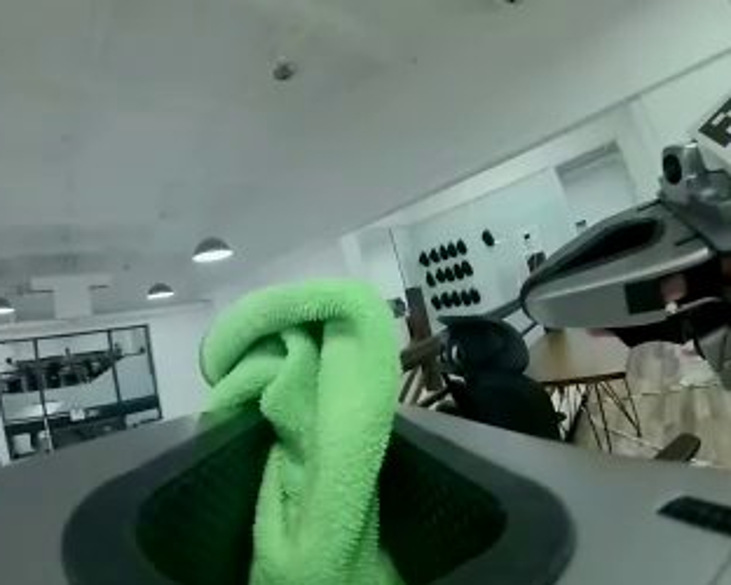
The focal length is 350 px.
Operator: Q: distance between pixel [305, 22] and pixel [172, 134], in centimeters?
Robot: Approximately 195.6 centimeters.
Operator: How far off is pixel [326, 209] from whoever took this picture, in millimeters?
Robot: Approximately 4187 millimeters.
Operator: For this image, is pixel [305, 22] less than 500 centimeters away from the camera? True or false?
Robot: True.
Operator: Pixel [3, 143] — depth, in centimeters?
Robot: Approximately 226.6 centimeters.
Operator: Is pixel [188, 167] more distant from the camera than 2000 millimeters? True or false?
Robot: True.
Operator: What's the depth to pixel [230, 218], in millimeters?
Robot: Approximately 5474 millimeters.
